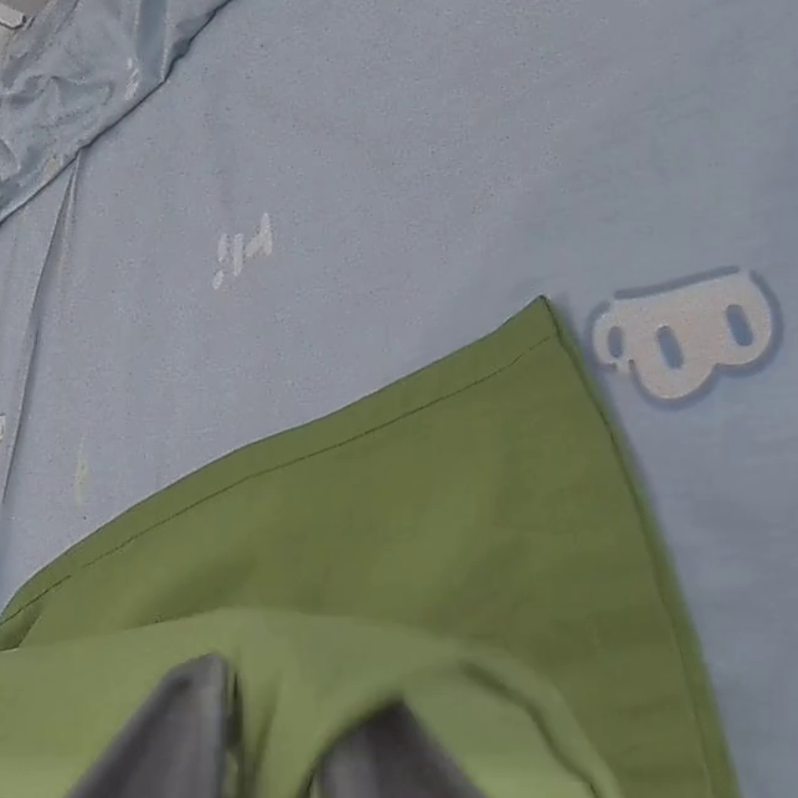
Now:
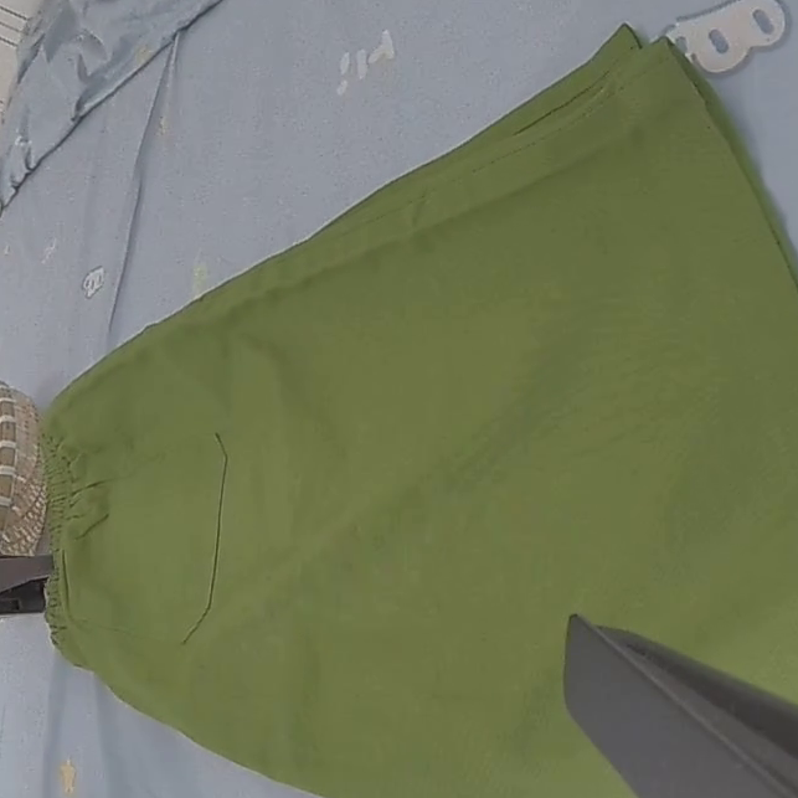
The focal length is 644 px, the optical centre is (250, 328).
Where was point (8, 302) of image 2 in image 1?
out of view
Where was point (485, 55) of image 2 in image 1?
[370, 285]
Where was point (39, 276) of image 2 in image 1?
out of view
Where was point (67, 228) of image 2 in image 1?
out of view
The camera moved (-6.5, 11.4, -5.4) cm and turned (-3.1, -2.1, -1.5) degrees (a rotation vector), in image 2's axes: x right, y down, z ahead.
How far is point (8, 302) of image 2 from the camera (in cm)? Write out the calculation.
Same point in image 1: out of view, so can't triangulate
Depth by eye ~ 101.1 cm
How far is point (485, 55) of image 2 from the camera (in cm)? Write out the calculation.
Same point in image 1: (370, 285)
Lens distortion: too large to triangulate
Depth by eye ~ 31.4 cm
